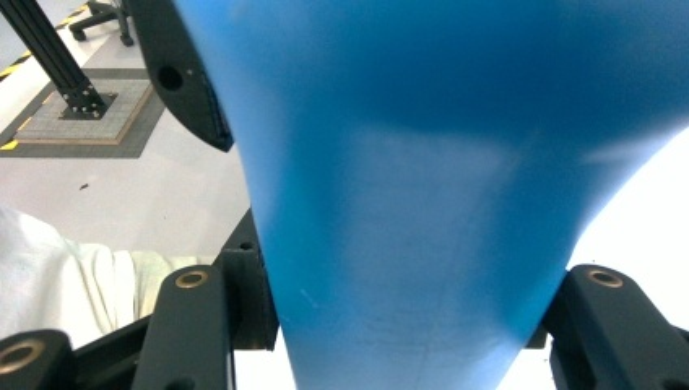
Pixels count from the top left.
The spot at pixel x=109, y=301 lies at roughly 0.4m from the camera.
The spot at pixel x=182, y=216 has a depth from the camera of 1.2m.
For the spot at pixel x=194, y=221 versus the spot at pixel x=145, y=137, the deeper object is the spot at pixel x=145, y=137.
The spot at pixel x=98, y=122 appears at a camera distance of 1.5m.
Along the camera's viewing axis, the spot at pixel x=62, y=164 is 1.4m out.
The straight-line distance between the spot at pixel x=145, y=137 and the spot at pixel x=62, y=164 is 0.3m.
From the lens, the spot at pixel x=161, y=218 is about 1.2m away.
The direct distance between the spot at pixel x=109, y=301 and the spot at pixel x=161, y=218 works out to 0.9m.
